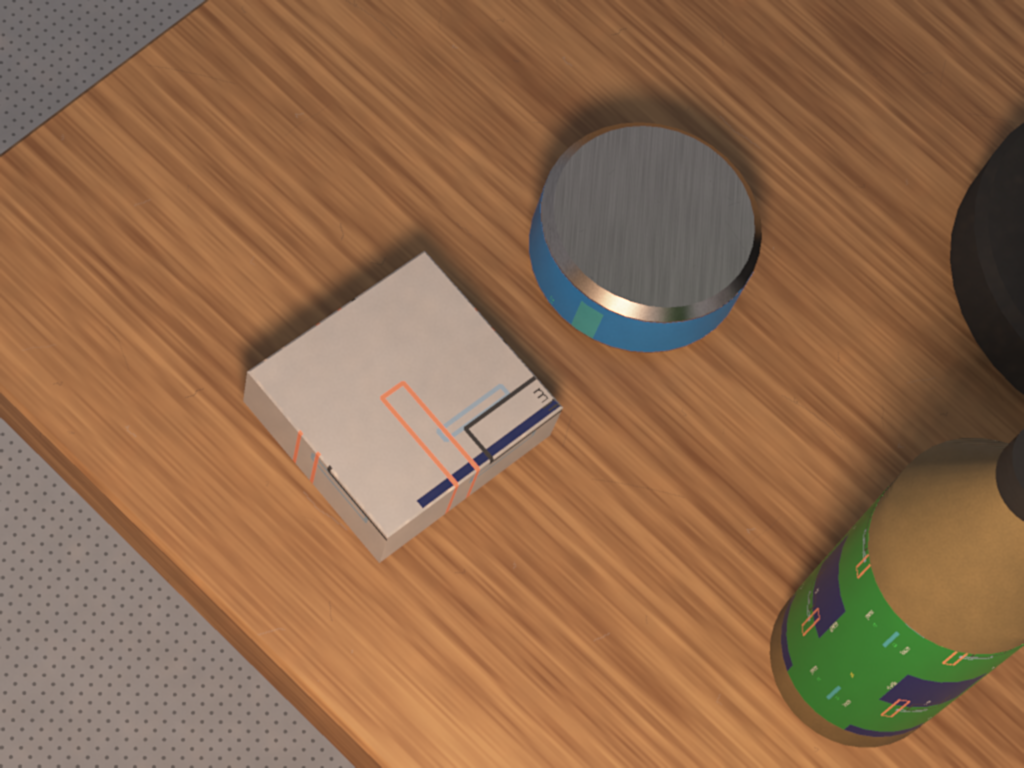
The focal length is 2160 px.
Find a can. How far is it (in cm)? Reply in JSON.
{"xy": [644, 237], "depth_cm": 80.4}
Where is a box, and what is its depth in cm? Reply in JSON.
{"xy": [401, 404], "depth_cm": 76.7}
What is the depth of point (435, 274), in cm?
79.1
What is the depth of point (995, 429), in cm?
83.5
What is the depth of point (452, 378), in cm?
77.5
